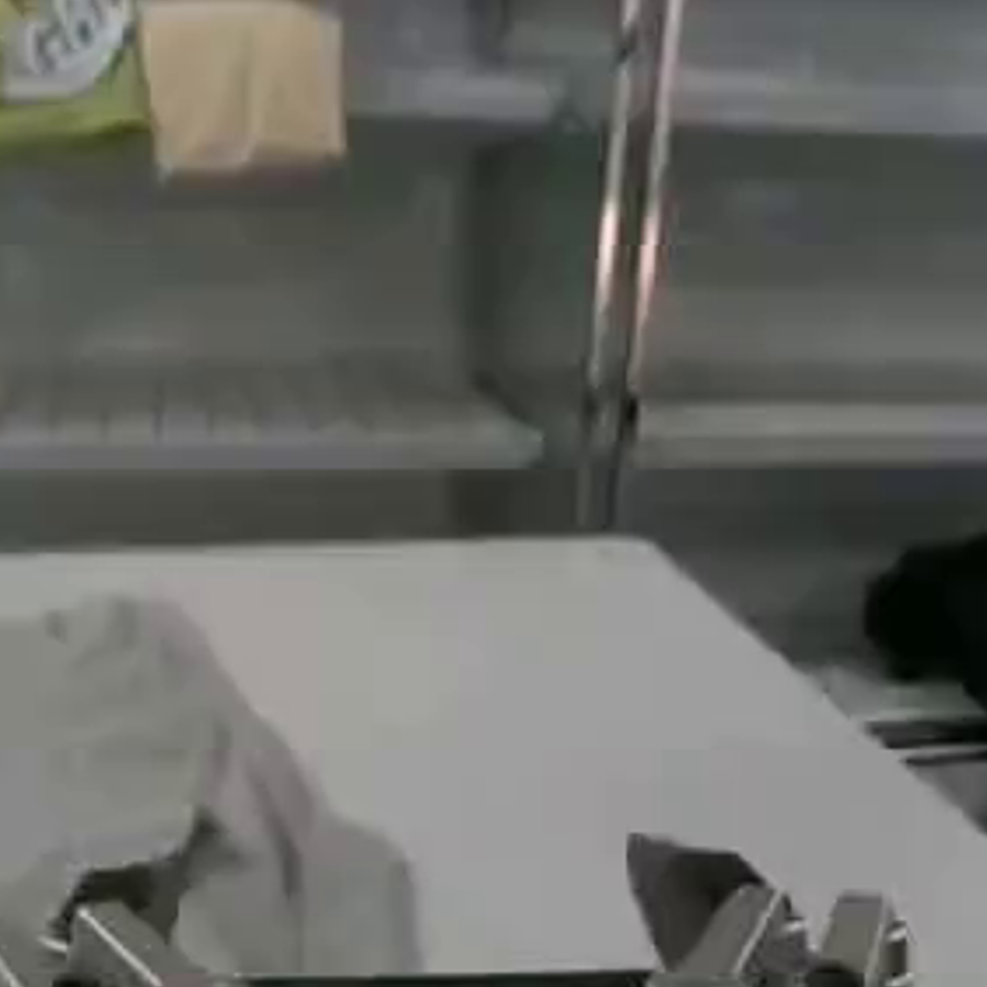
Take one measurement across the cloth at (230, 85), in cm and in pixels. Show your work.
True size ≈ 18.6 cm
Edges: (148, 85), (341, 85)
Size in pixels = 341 − 148 = 193 px
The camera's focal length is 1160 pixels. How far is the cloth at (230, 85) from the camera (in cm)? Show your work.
Distance = focal length × true size / size in pixels = 1160 × 18.6 / 193 = 111.8 cm
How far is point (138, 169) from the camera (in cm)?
147.4
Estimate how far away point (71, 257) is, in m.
1.506
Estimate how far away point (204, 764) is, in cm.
48.0
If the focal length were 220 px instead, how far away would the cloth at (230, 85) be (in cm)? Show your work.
Distance = focal length × true size / size in pixels = 220 × 18.6 / 193 = 21.2 cm
